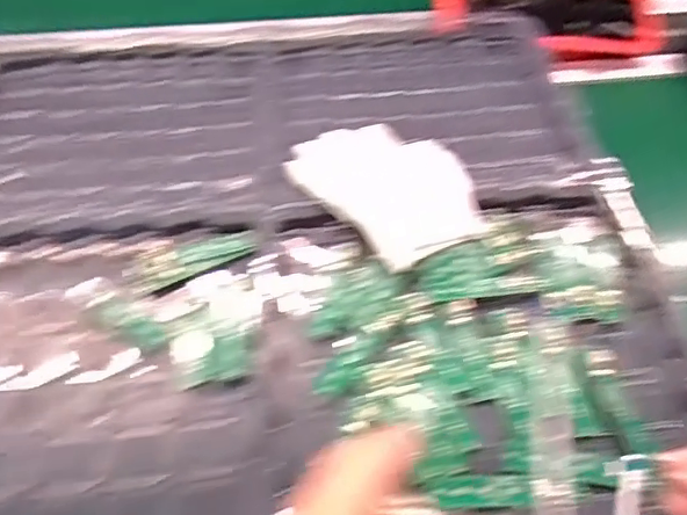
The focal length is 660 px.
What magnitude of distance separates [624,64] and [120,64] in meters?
0.57

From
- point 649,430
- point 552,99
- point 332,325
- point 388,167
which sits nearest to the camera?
point 649,430

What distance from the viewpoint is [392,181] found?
516 mm

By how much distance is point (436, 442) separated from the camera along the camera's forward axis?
386 mm

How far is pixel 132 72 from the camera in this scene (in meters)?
0.67

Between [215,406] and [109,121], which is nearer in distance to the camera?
[215,406]

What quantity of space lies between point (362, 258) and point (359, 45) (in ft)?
0.98

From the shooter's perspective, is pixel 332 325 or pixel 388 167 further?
pixel 388 167

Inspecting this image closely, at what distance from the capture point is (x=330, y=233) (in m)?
0.49

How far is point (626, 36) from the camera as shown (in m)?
0.74

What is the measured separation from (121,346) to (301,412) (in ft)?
0.44

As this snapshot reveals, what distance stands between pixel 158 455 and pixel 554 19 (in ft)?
2.06

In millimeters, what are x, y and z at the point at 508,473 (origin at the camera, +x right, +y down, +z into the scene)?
(94, 123, 367)

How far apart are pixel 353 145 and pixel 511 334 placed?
8.81 inches

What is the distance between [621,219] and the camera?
482mm

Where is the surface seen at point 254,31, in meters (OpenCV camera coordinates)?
(-0.092, -0.234, 0.686)

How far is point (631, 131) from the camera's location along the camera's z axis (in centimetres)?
71.0

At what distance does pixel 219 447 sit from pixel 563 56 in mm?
602

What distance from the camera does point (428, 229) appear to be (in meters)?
0.48

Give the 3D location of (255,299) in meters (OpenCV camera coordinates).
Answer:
(-0.060, 0.029, 0.458)

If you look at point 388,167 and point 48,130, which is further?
point 48,130

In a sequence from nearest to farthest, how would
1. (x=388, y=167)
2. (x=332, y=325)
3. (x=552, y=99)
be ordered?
(x=332, y=325) → (x=388, y=167) → (x=552, y=99)

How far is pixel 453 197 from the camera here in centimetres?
50.0
